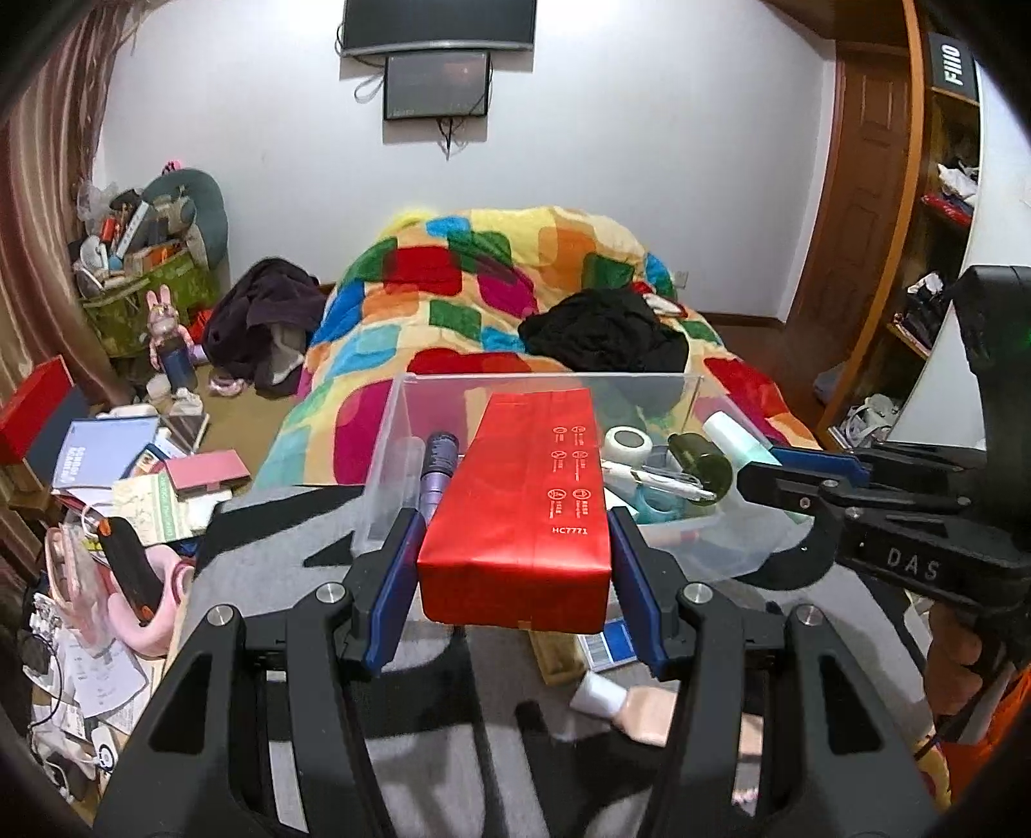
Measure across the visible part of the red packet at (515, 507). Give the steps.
Physical size ~ 4.9 cm
Edges: (441, 503), (605, 512)
Apparent size = sqrt((605 - 441)**2 + (512 - 503)**2) = 164 px
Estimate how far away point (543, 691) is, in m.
0.17
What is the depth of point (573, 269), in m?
0.84
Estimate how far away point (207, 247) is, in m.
1.12
